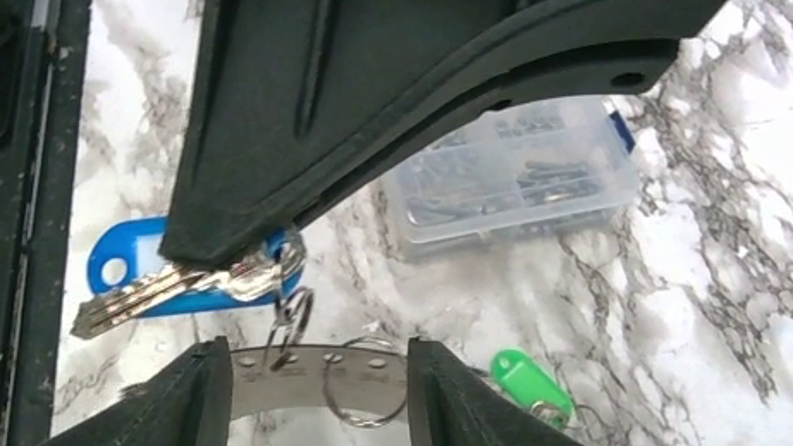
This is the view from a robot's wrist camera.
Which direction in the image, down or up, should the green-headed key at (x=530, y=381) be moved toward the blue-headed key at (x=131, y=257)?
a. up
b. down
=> a.
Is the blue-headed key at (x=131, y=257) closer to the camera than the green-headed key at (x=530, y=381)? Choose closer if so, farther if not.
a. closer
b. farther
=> a.
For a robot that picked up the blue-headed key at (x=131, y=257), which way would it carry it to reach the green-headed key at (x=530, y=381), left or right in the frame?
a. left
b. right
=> b.
